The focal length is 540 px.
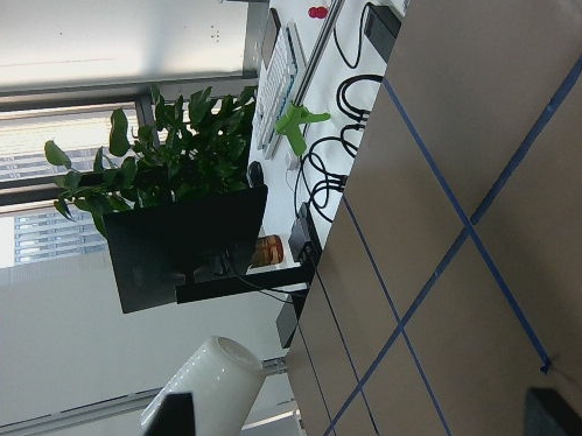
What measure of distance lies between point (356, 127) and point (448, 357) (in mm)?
391

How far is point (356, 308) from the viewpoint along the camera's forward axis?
91.0 centimetres

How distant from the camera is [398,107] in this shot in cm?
67.1

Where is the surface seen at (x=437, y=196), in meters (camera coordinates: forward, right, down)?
(0.615, 0.169, -0.025)

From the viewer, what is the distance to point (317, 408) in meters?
1.219

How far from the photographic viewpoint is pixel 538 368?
0.499 metres

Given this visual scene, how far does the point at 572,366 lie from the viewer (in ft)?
1.501

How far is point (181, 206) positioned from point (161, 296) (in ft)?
1.252

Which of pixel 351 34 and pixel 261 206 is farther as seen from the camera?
pixel 261 206

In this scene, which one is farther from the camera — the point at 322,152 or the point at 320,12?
the point at 322,152

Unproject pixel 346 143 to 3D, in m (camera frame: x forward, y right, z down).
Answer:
(0.880, 0.091, -0.121)

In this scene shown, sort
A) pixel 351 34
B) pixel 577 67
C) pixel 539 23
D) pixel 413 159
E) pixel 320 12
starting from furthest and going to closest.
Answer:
pixel 320 12 > pixel 351 34 > pixel 413 159 > pixel 539 23 > pixel 577 67

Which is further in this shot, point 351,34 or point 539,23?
point 351,34

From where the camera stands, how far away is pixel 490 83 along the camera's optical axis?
0.498 meters

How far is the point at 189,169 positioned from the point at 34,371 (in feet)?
4.276

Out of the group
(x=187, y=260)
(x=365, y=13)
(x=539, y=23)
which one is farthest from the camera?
(x=187, y=260)

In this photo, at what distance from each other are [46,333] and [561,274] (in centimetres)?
254.2

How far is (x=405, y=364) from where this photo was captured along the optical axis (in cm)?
76.5

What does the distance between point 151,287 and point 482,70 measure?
976 mm

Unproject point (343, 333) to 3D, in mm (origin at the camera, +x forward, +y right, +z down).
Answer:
(986, 95, 211)

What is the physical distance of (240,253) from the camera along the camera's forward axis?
49.91 inches

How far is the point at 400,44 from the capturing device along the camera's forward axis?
639 millimetres

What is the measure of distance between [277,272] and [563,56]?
3.102ft
